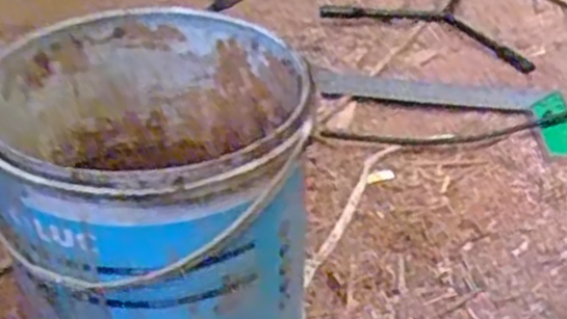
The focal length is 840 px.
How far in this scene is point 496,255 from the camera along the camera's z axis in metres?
0.644

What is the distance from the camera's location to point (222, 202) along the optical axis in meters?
0.407

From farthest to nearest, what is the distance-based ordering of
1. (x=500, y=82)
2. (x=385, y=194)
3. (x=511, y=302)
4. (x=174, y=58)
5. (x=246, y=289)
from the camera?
(x=500, y=82)
(x=385, y=194)
(x=511, y=302)
(x=174, y=58)
(x=246, y=289)

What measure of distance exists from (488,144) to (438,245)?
0.185 meters

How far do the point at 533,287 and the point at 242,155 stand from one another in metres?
0.317

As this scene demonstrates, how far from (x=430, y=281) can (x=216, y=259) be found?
0.222 m

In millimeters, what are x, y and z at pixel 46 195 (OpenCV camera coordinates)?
(-111, 17, 402)

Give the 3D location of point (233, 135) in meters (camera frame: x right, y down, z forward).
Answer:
(-0.034, -0.016, 0.576)

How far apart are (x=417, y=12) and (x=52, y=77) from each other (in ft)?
2.025

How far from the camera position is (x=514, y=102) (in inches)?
33.56

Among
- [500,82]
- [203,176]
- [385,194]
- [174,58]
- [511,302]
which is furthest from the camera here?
[500,82]

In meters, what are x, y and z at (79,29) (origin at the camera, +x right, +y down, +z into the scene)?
(-0.125, -0.080, 0.528)

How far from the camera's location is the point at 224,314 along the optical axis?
0.457 meters

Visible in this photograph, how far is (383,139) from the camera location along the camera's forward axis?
0.779 m

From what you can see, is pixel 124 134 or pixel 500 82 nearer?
pixel 124 134

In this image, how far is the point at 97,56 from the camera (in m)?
0.538

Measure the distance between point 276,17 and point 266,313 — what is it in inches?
22.99

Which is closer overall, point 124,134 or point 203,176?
point 203,176

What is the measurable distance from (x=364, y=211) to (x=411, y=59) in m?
0.319

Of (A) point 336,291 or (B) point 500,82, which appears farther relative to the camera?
(B) point 500,82

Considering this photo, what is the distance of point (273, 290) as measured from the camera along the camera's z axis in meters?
0.478

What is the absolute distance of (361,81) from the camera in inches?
34.03

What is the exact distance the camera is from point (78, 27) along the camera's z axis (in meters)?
0.527
